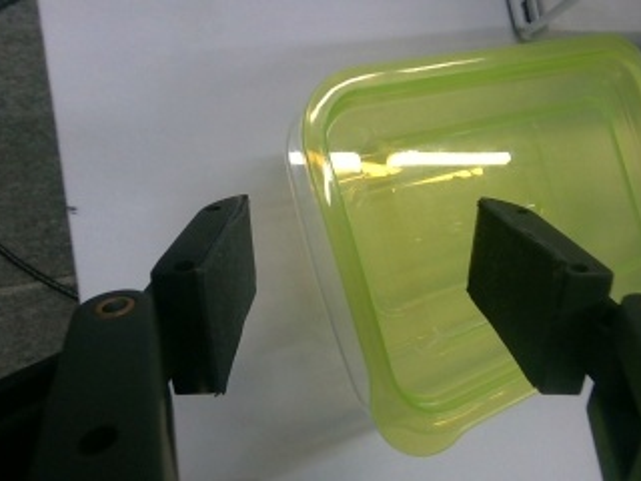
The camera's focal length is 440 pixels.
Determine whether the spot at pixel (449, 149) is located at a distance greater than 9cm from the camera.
yep
